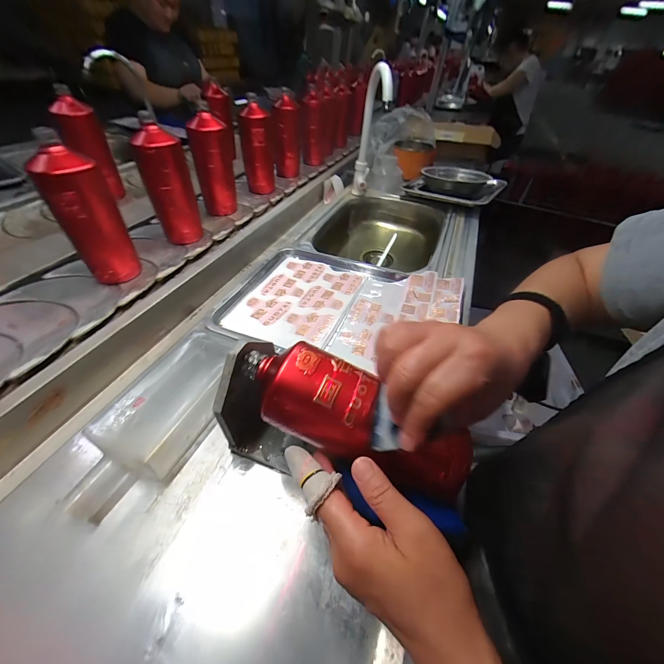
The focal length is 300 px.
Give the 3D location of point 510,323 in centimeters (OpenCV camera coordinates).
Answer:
(15.7, -0.7, 26.1)

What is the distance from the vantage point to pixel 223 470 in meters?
0.33

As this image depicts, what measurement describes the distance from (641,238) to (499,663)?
13.56 inches

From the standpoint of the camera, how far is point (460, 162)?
4.237 ft

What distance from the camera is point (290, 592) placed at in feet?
0.83

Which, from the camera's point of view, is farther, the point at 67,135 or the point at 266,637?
the point at 67,135

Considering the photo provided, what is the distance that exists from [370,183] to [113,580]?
104.4cm

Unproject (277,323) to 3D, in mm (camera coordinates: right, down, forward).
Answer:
(-89, -13, 487)

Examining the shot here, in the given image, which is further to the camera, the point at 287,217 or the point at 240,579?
the point at 287,217

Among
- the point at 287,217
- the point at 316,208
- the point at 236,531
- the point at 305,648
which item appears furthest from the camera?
the point at 316,208

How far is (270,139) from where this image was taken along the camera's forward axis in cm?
80.5

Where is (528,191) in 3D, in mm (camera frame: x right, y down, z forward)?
(1344, -959, 2016)

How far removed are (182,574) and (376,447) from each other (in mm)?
208

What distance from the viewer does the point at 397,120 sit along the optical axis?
1.06 m

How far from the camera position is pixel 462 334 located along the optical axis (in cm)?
19.9

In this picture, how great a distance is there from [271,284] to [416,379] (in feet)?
1.41

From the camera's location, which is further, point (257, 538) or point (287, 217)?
point (287, 217)

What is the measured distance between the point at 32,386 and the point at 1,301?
216mm

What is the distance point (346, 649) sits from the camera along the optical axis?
0.23m

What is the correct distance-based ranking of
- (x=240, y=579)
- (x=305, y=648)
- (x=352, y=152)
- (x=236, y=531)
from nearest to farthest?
(x=305, y=648)
(x=240, y=579)
(x=236, y=531)
(x=352, y=152)

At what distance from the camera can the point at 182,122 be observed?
1186 millimetres

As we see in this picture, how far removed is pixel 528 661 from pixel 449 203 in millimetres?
918

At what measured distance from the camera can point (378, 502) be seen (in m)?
0.20
